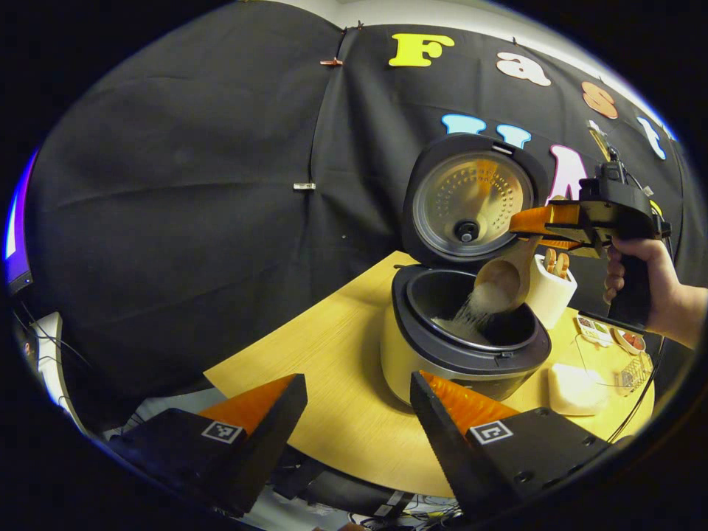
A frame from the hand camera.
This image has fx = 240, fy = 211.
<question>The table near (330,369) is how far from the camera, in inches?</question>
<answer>13 in, roughly.</answer>
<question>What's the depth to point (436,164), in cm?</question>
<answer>Maybe 29 cm.</answer>
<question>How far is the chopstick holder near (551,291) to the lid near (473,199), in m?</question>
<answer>Just about 0.37 m.</answer>
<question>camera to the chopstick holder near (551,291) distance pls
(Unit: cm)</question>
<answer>Somewhere near 43 cm.</answer>
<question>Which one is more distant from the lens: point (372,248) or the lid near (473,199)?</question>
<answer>The more distant is point (372,248).</answer>
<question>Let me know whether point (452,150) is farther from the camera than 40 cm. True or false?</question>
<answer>False</answer>
